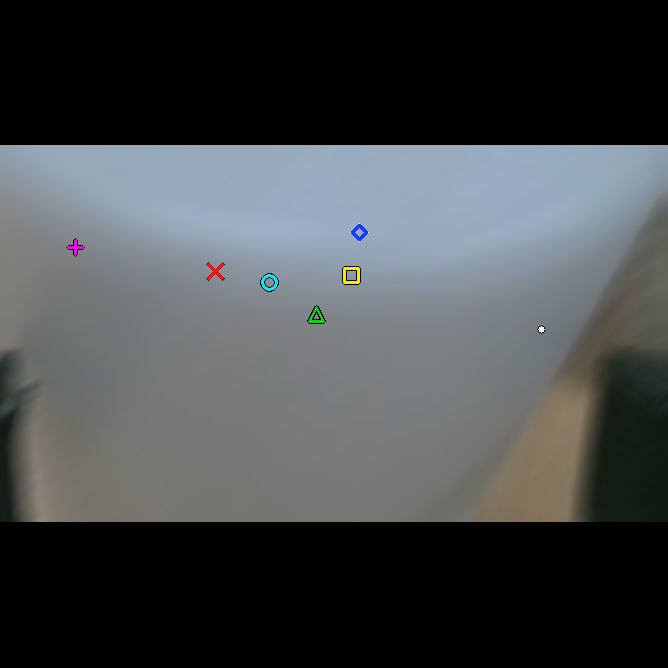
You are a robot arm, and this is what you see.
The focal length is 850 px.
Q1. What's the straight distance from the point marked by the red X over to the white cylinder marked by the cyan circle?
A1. 0.5 centimeters

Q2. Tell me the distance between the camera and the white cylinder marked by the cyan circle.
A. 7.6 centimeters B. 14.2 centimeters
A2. A

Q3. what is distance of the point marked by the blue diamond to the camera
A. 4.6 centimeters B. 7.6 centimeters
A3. B

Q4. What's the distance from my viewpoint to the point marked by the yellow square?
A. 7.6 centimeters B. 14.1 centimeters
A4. A

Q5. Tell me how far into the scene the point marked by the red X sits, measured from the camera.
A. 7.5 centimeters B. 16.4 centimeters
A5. A

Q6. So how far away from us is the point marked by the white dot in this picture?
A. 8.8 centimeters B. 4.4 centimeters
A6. A

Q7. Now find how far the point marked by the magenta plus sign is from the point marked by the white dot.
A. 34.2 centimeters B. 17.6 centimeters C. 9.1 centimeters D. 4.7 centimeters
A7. D

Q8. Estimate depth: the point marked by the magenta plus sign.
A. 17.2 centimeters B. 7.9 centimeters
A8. B

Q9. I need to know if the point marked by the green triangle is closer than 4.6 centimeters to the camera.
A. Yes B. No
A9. B

